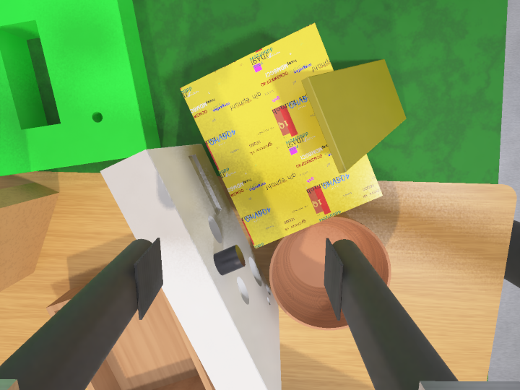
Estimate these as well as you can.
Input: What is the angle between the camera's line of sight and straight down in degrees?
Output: 10 degrees
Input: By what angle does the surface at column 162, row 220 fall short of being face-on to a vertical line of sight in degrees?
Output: 0 degrees
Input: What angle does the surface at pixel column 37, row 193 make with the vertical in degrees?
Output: 0 degrees
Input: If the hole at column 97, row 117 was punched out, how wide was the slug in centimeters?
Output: 0.9 cm
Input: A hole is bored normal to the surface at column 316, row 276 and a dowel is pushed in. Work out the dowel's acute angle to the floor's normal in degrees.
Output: 0 degrees
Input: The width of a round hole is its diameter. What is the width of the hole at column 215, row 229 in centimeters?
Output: 2.1 cm
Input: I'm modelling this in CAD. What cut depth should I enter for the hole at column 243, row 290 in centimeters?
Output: 0.4 cm
